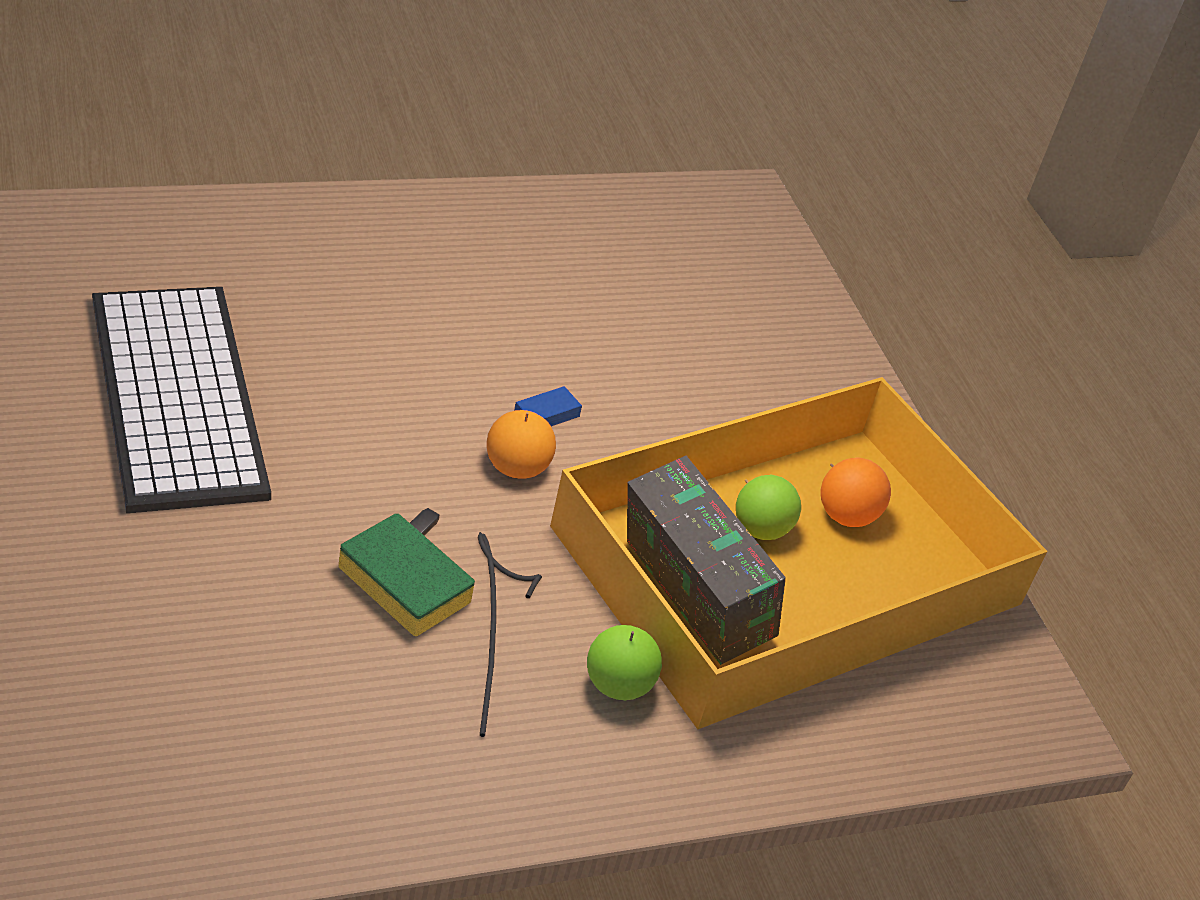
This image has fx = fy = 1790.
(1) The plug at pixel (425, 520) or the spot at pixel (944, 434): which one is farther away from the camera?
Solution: The farther one is the spot at pixel (944, 434).
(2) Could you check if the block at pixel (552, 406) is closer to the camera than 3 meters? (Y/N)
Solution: Y.
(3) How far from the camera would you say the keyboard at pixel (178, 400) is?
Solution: Around 1.70 meters.
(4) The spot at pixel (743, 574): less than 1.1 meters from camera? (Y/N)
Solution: N.
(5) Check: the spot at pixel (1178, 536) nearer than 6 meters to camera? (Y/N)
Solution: Y.
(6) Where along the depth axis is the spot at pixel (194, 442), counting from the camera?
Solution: Estimated at 1.67 meters.
